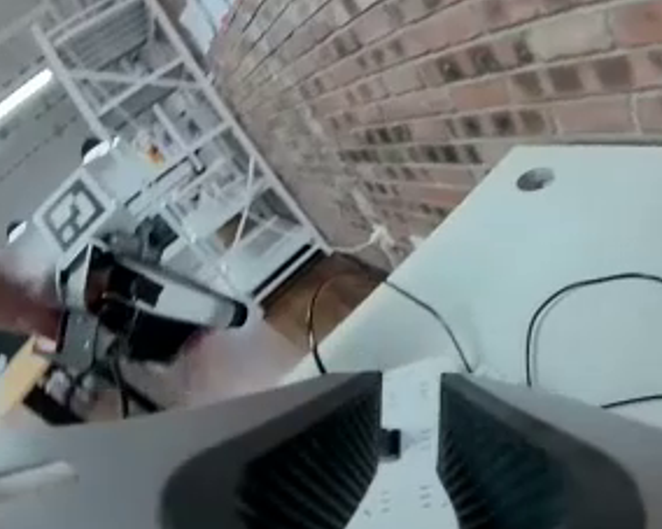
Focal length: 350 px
What's the depth to the spot at column 376, row 388 (cm)? Just the number.
11.4
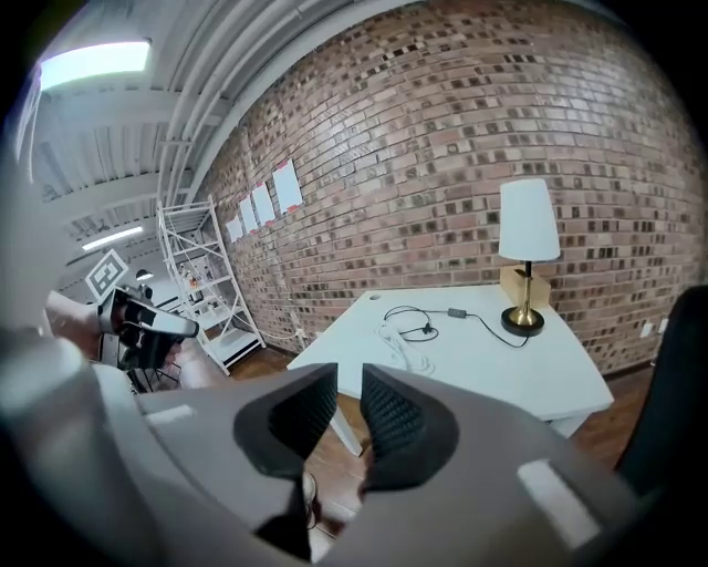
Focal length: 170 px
What's the depth to the spot at column 256, row 344 (cm)? Just the number.
192.2
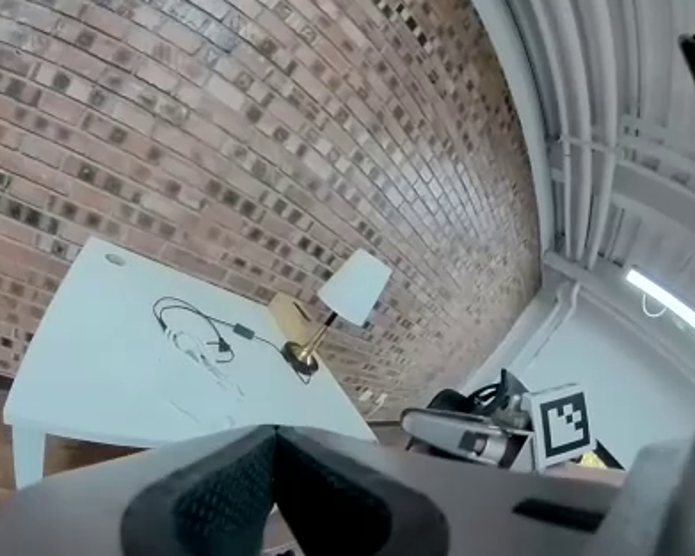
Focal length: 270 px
What's the depth to the spot at column 370, row 139 (cm)? Just the number.
94.8
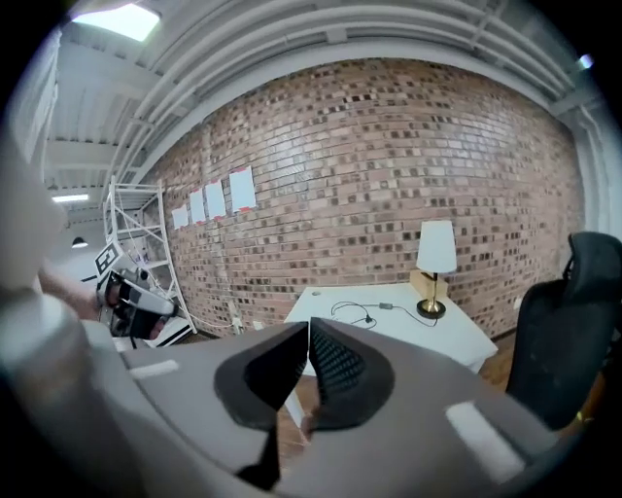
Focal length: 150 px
What's the depth to the spot at column 252, row 213 (cm)? Just the number.
99.3
